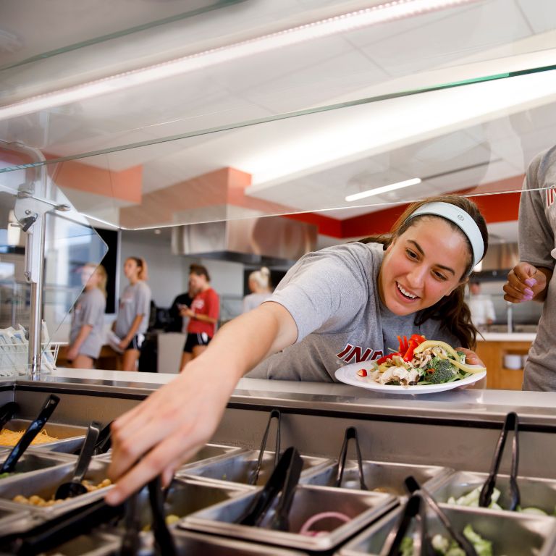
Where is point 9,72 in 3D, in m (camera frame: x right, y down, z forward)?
(-0.62, -0.47, 1.29)

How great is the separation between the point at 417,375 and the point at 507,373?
4560mm

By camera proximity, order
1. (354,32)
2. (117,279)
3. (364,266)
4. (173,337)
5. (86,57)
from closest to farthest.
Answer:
(354,32)
(86,57)
(364,266)
(173,337)
(117,279)

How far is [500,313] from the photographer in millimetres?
7949

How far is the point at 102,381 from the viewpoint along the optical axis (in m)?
1.58

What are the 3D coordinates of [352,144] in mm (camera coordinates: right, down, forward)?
(168, -300, 1262)

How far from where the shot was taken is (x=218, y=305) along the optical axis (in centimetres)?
596

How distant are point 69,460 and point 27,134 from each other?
86cm

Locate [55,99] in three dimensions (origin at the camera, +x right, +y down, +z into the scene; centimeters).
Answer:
(-52, -42, 132)

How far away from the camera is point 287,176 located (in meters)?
1.40

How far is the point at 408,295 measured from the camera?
147 cm

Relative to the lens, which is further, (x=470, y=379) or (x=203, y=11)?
(x=470, y=379)

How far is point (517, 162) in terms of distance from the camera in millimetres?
1246

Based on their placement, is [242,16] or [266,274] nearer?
[242,16]

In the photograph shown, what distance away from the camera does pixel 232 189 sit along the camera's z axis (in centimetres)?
150

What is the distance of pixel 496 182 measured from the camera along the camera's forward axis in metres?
1.27

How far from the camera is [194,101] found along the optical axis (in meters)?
1.17

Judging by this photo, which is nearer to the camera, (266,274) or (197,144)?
(197,144)

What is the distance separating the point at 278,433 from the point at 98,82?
0.85 metres

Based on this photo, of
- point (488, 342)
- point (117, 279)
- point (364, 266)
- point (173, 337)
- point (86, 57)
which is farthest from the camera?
point (117, 279)

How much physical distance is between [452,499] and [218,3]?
98 cm

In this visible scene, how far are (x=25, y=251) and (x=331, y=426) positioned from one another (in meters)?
1.14

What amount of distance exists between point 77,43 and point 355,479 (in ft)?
3.46
